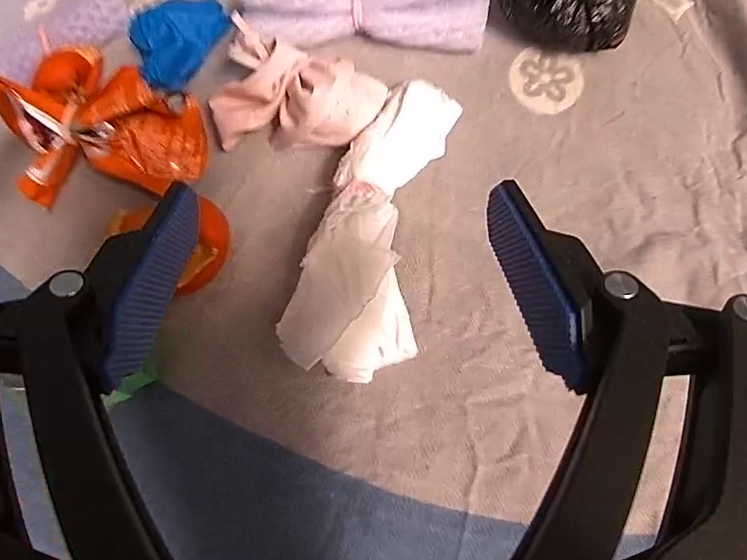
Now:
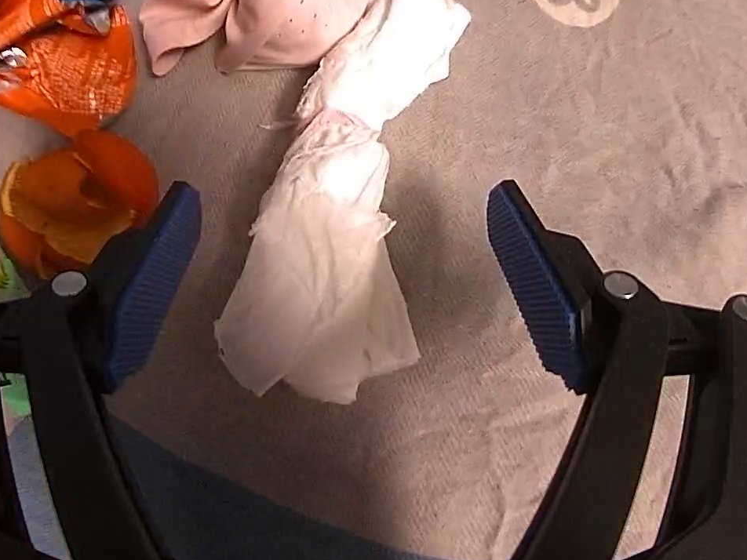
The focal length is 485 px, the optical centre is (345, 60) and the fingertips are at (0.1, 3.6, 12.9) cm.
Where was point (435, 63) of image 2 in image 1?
[434, 144]
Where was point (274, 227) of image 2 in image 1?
[317, 260]
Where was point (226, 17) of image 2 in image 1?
[279, 108]
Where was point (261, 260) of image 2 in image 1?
[309, 282]
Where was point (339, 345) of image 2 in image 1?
[361, 342]
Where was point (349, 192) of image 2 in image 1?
[370, 237]
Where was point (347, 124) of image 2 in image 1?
[369, 191]
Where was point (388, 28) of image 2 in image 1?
[400, 118]
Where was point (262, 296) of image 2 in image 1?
[309, 306]
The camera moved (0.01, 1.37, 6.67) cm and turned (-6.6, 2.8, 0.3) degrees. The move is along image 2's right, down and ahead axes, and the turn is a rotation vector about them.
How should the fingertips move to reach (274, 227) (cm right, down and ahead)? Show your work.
Same point in image 1: (317, 260)
Lens distortion: too large to triangulate
Depth by eye ~ 12.9 cm
Right of the camera ~ -2.0 cm
Down from the camera ~ 4.7 cm
From the fingertips = (right, down, depth) - fingertips = (-2.0, 4.7, 12.9) - (0.1, 3.6, 12.9) = (-2.1, 1.1, 0.0) cm
Between the fingers? maybe
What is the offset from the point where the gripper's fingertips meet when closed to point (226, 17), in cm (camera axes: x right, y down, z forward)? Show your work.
Same point in image 1: (279, 108)
Lens distortion: small
Without the rotation = (279, 108) rotated by (6.6, -2.8, -0.3) degrees = (255, 53)
Disparity in y = 53 - 17 = 36 px
Pixels from centre = 53 - 60 = -7 px
Depth = (focal length * move down - pixels from centre * move ahead) / disparity = (485 * 1.37 - (-7) * 6.67) / 36 = (664.45 - (-46.69)) / 36 = 711.14 / 36 = 19.8 cm
Right of the camera = (x - centre x) * depth / focal length = (226 - 345) * 19.8 / 485 = -4.9 cm
Down from the camera = (y - centre y) * depth / focal length = (17 - 60) * 19.8 / 485 = -1.8 cm
From the fingertips = (right, down, depth) - fingertips = (-4.9, -1.8, 19.8) - (0.1, 3.6, 12.9) = (-5.0, -5.4, 6.9) cm
Between the fingers? no
